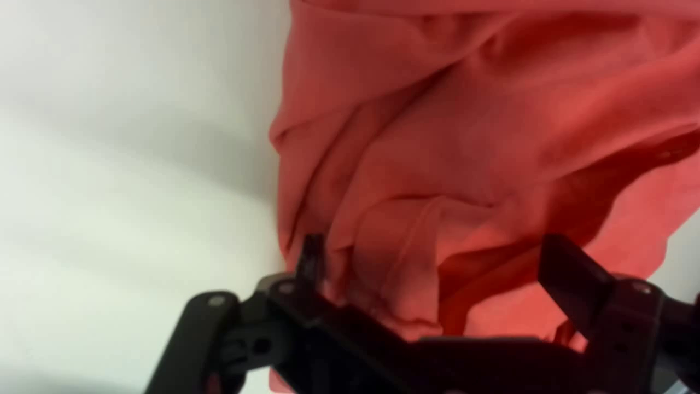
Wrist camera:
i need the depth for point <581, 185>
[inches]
6.9in.
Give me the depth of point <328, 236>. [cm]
16.1cm.
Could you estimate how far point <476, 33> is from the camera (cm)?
13.9cm.
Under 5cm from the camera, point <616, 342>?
No.
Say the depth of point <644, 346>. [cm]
8.5cm.
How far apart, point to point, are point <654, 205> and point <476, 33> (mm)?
121mm.
